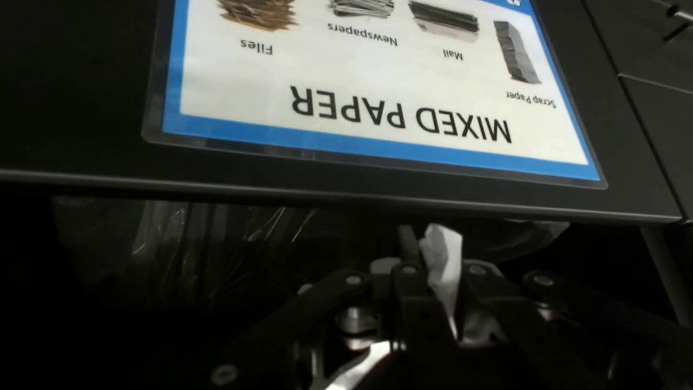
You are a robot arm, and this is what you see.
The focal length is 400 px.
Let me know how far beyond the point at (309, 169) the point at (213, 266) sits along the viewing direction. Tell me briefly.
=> It's 34.1 cm farther away.
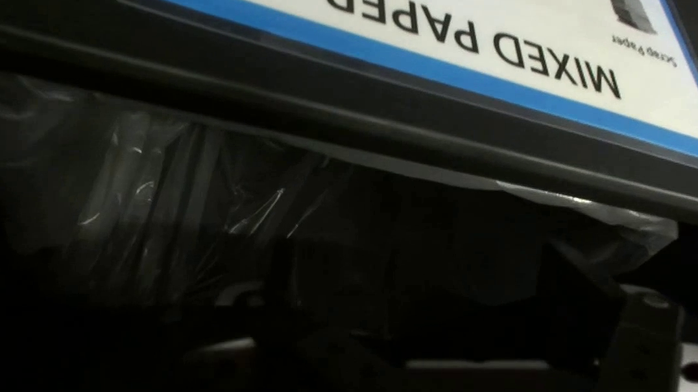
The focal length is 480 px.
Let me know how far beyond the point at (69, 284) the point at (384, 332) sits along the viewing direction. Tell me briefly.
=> It's 15.1 cm farther away.
